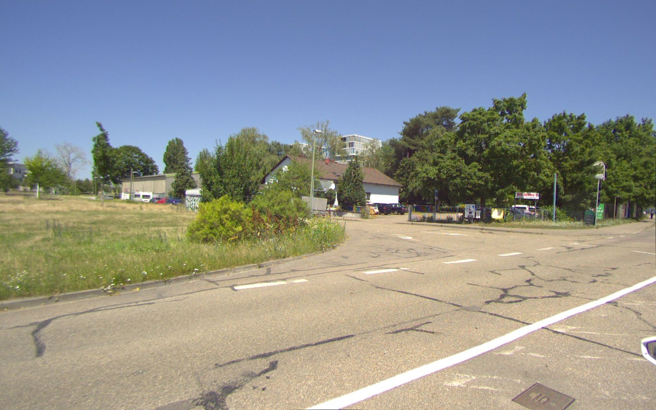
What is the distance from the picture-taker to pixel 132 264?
624 centimetres

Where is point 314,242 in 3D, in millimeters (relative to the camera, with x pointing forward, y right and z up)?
(11475, -546, -1145)

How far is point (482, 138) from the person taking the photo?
2704 centimetres

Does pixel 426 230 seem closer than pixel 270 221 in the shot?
No

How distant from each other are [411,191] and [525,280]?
2221 inches

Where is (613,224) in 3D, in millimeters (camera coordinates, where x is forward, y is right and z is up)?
(27529, 23176, -1315)

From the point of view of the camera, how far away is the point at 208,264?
24.1ft

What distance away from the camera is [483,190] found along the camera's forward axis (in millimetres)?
25605

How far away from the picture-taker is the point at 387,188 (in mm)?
57318

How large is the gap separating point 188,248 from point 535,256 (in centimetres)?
1048

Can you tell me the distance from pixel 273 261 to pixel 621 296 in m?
7.14

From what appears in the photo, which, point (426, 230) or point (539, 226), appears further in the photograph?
point (539, 226)

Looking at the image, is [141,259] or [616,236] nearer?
[141,259]

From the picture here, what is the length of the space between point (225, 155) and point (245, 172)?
0.99 metres

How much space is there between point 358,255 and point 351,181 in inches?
984

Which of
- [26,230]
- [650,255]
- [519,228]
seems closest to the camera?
[26,230]

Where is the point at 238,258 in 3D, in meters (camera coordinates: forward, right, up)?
(8.01, -2.19, -1.17)

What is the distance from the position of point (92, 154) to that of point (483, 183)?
29897 mm

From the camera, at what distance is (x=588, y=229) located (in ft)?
72.3

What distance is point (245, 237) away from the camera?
10640mm

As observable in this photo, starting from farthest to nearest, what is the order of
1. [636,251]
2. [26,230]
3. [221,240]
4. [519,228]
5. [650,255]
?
[519,228] > [636,251] > [650,255] > [26,230] > [221,240]

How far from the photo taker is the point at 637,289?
6490mm

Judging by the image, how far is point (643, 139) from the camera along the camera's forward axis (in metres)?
45.0
